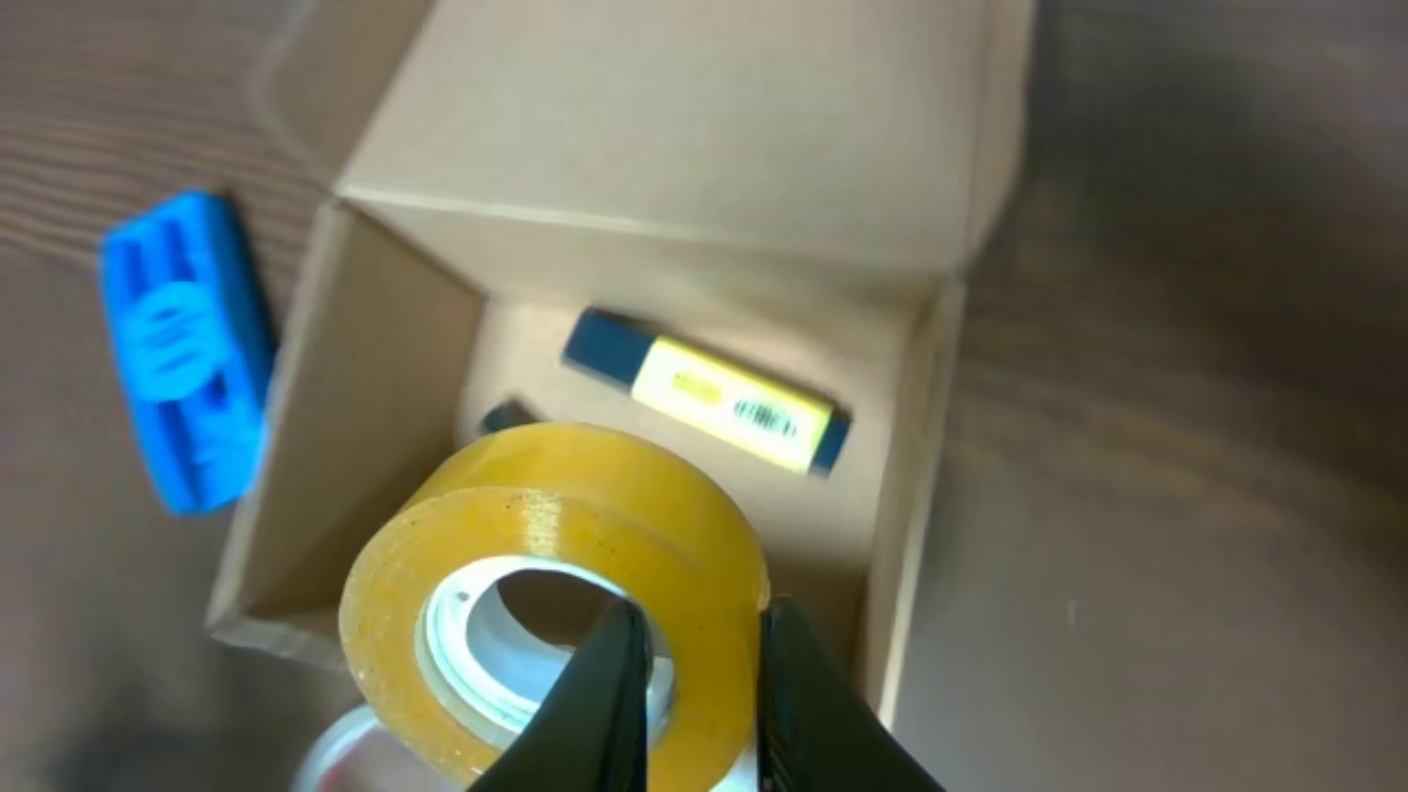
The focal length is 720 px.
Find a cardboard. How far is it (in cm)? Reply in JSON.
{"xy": [720, 166], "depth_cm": 19.4}
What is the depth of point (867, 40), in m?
0.20
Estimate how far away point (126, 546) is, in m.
0.33
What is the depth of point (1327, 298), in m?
0.26
